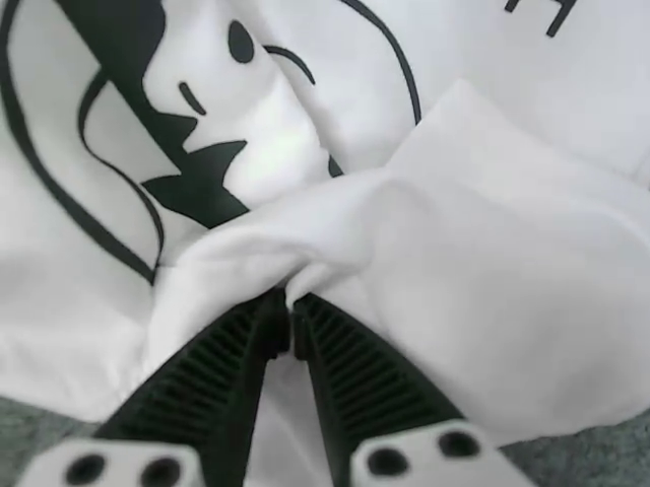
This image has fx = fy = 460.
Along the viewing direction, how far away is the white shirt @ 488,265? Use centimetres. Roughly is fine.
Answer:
About 14 centimetres.
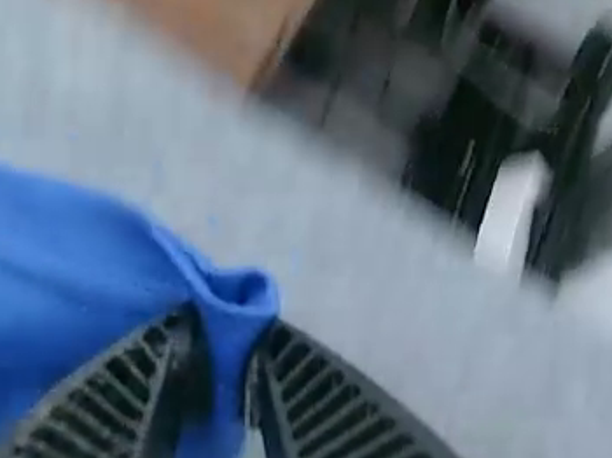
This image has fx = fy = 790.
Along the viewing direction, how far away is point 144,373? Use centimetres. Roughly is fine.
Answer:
About 12 centimetres.
